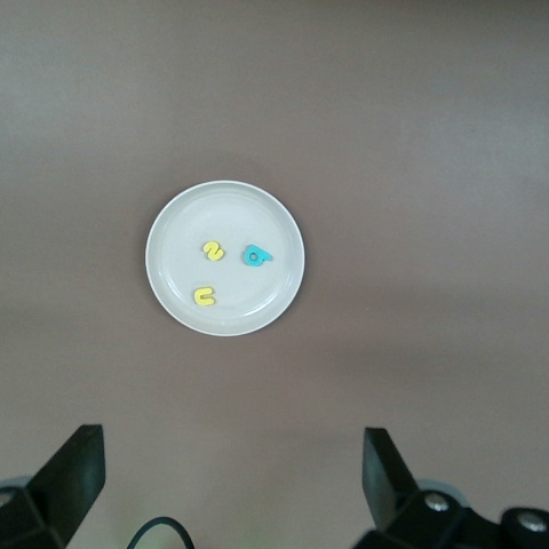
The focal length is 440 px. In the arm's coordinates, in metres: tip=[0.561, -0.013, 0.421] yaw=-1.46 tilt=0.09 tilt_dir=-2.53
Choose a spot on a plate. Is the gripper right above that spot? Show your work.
Plate: pixel (224, 252)
Going straight down, the gripper lands at: (240, 258)
Gap right in the image ≈ -0.020 m
Gap up in the image ≈ 0.009 m
Image right, in the arm's axes = (cos(yaw), sin(yaw)) = (cos(-1.46), sin(-1.46)) = (0.111, -0.994)
Image up, in the arm's axes = (-sin(yaw), cos(yaw)) = (0.994, 0.111)
Move = gap right × image right + gap up × image up = -0.020 × (0.111, -0.994) + 0.009 × (0.994, 0.111) = (0.007, 0.021) m
Target = tip + move = (0.561, -0.013) + (0.007, 0.021) = (0.568, 0.008) m
Distance to move = √(0.007² + 0.021²) = 0.022 m
Lined up (within 0.02 m)? 0.022 ≥ 0.02, so no
